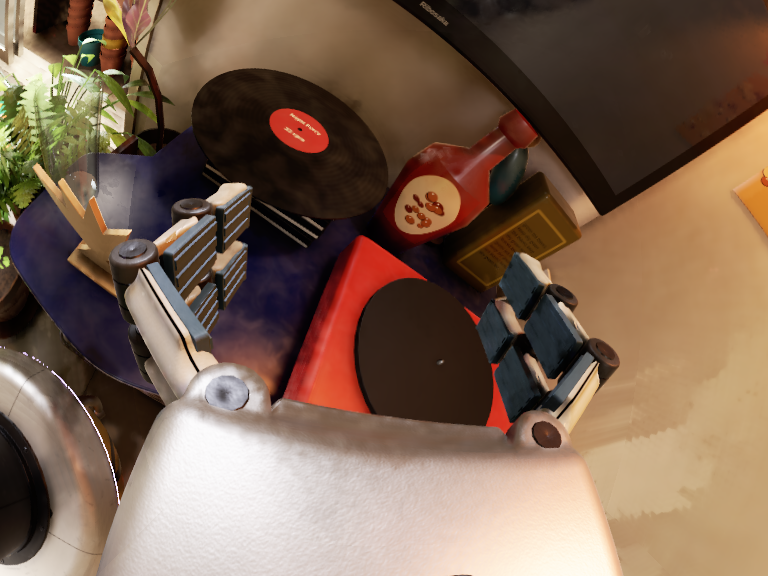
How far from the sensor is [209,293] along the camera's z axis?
10.8cm

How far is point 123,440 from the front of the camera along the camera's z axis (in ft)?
1.678

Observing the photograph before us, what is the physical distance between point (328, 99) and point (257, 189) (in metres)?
0.263

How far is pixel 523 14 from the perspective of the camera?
0.282 metres

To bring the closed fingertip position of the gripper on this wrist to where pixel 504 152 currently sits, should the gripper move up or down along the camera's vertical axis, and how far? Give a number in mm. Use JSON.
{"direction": "up", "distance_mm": 175}

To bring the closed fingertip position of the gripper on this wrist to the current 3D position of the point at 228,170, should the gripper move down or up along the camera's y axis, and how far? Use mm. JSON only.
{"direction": "up", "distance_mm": 113}

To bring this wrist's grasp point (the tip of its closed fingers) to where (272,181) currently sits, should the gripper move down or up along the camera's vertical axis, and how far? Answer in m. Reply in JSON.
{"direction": "up", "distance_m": 0.106}

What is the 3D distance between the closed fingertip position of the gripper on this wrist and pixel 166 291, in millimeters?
97

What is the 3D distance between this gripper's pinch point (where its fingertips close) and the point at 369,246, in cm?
31.2

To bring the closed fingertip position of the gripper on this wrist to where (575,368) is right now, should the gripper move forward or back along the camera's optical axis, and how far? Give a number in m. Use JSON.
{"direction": "back", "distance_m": 0.067}

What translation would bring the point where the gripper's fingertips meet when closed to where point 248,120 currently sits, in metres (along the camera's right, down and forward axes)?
(-0.166, -0.198, 0.202)

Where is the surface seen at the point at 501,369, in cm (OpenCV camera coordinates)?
(5.2, 3.6, 13.6)

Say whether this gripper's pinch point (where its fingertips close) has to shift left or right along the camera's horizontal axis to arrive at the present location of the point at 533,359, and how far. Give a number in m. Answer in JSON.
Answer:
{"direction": "right", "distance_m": 0.067}

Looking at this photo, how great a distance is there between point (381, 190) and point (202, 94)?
280 mm

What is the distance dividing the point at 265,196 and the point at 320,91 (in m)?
0.277

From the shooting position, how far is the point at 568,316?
10.6 centimetres

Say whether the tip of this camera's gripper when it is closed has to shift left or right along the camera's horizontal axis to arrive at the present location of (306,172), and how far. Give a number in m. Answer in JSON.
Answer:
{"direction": "left", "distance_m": 0.091}

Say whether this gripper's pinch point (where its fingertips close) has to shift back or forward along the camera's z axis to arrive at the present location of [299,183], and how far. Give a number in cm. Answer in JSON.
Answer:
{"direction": "forward", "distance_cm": 21.1}

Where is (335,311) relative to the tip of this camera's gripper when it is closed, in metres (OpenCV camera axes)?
(-0.053, 0.038, 0.229)

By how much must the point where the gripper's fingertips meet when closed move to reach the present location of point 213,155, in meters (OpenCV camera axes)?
(-0.179, -0.130, 0.151)
